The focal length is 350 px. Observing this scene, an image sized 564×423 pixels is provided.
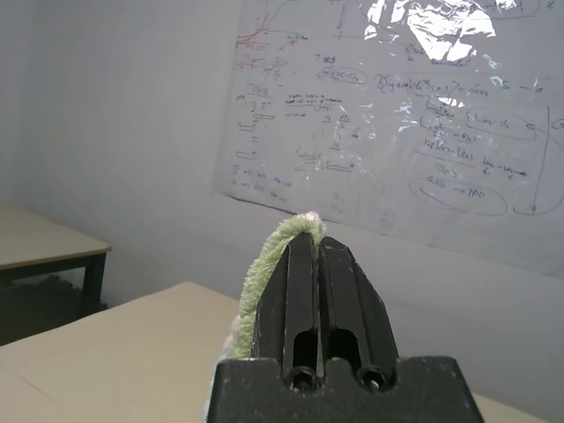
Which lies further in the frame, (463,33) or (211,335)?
(463,33)

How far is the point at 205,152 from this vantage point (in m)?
1.462

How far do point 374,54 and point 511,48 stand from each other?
0.431m

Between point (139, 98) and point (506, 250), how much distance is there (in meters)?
1.566

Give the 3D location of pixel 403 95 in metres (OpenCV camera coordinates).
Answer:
(0.448, -0.417, 1.231)

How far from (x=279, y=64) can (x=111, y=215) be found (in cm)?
104.3

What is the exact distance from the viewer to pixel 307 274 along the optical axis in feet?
0.316

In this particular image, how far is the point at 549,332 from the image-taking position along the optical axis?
1.101m

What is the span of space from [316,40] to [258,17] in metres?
0.258

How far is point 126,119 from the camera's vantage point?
1.580m

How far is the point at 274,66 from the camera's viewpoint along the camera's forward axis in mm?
1347

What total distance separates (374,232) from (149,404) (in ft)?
3.059

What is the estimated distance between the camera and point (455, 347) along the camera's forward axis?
1196 millimetres

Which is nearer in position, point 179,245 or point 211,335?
point 211,335

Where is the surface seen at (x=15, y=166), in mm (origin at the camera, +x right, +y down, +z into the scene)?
(-1387, -248, 1828)

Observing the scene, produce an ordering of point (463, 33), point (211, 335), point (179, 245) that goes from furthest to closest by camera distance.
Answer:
point (179, 245)
point (463, 33)
point (211, 335)

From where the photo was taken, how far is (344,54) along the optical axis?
1276 mm

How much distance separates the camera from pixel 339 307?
8.4 cm

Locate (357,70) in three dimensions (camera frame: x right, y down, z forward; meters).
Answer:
(0.293, -0.522, 1.268)

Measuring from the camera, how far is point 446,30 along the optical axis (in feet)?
3.859

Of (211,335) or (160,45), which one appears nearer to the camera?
(211,335)

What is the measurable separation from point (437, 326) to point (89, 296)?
4.464 feet

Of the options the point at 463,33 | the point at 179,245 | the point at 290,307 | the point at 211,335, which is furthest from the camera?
the point at 179,245
